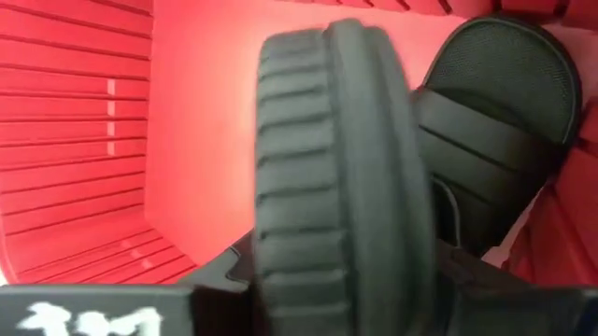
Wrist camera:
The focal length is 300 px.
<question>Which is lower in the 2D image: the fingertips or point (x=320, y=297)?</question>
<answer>point (x=320, y=297)</answer>
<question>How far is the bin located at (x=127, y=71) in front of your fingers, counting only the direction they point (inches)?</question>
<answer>~14.0in</answer>
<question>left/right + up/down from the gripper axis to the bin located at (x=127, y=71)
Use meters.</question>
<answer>0.260m to the left; 0.036m up</answer>
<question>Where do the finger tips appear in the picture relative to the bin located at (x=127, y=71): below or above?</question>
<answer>below</answer>
